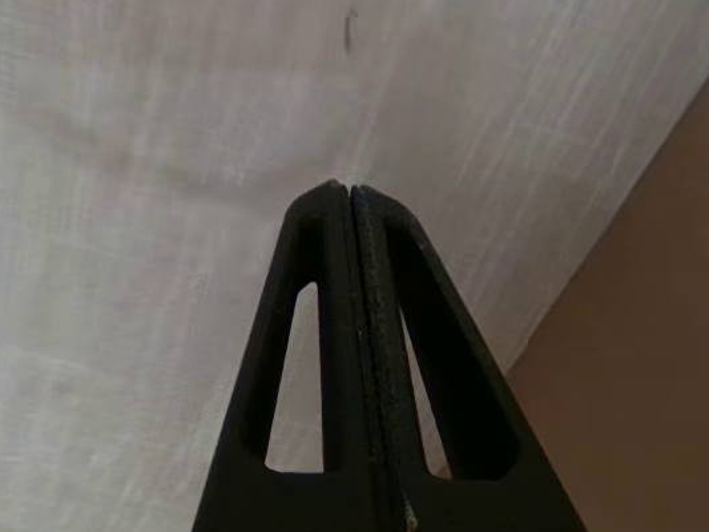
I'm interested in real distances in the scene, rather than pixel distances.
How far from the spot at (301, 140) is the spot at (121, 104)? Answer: 4.0cm.
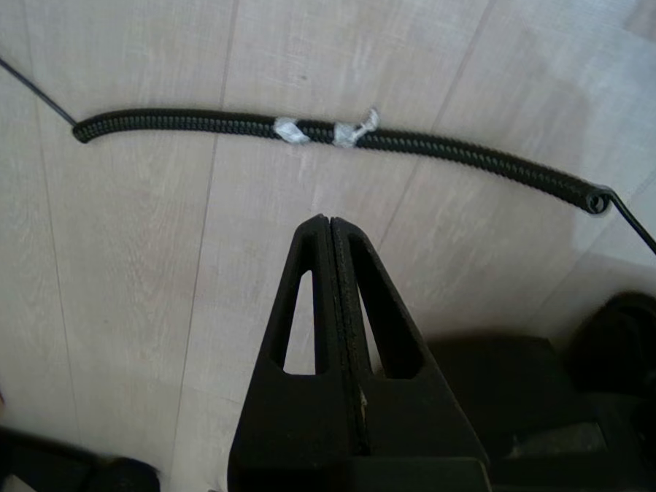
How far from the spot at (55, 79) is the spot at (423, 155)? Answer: 38.2cm.
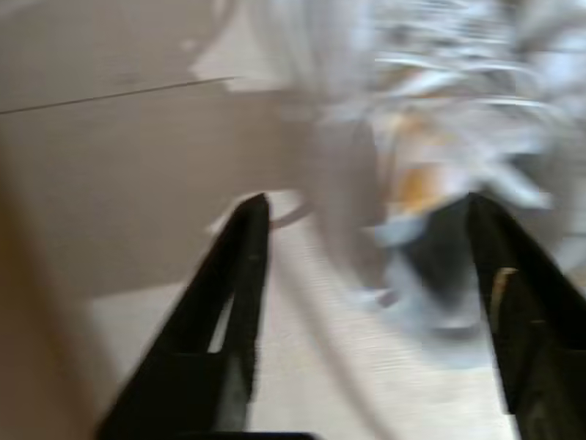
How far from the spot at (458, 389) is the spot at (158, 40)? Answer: 31.5cm.
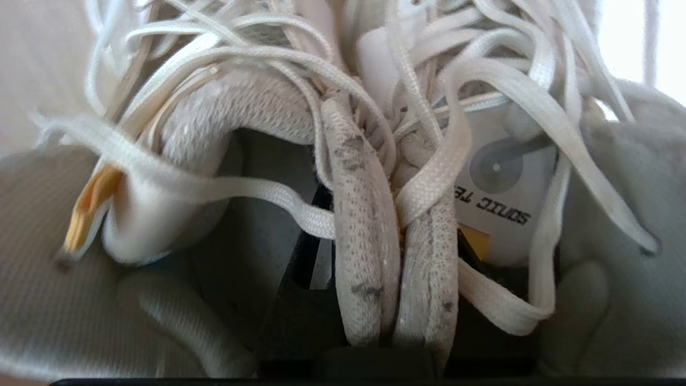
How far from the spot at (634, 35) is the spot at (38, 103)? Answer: 79.0cm.
